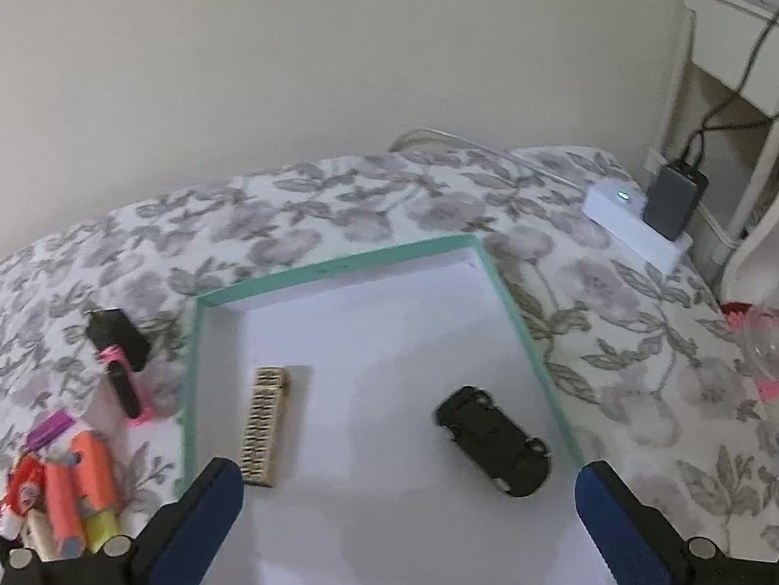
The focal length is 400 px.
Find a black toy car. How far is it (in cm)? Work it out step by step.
Position in the image: (516, 462)
Edges: (474, 461), (513, 422)
Span in the image = √((513 - 474)² + (461 - 422)²) = 55 px
Physical span ≈ 3.2 cm
Distance = focal length × physical span / span in the image = 400 × 3.2 / 55 = 23.3 cm
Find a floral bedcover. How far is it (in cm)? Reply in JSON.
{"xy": [643, 359], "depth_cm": 27.6}
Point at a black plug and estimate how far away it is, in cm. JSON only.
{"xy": [679, 185], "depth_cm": 27.0}
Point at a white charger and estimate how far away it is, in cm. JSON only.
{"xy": [614, 203], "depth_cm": 34.0}
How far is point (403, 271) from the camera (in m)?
0.33
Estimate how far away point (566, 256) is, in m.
0.34
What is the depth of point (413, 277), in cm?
32.7
